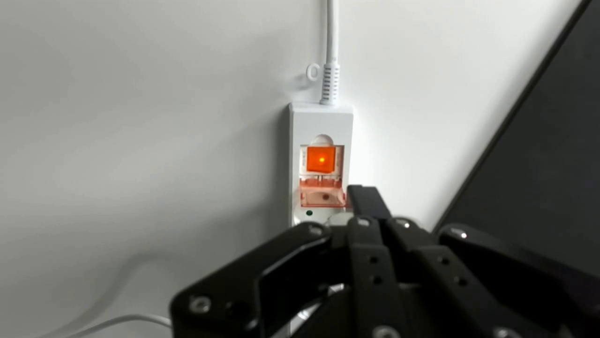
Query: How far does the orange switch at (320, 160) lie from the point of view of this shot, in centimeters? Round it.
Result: ~27 centimeters
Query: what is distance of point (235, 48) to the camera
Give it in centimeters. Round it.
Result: ~27 centimeters
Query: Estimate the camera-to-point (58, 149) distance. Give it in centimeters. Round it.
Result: ~30 centimeters
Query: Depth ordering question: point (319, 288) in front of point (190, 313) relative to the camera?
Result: no
